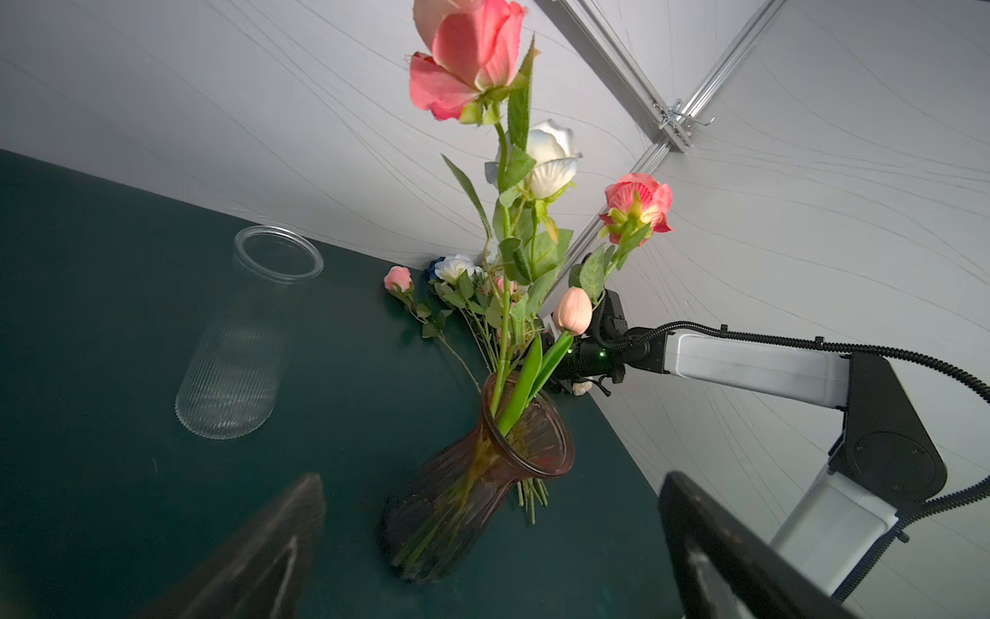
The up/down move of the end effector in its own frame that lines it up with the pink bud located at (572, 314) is 6.8 centimetres down.
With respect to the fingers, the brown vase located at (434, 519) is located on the left.
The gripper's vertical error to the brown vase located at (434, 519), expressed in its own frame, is 22.7 centimetres down.
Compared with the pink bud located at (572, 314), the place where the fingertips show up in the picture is lower.
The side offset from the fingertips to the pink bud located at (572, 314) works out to 8.1 centimetres to the right.
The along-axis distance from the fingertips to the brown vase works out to 14.1 centimetres.
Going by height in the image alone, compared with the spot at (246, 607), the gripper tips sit higher.
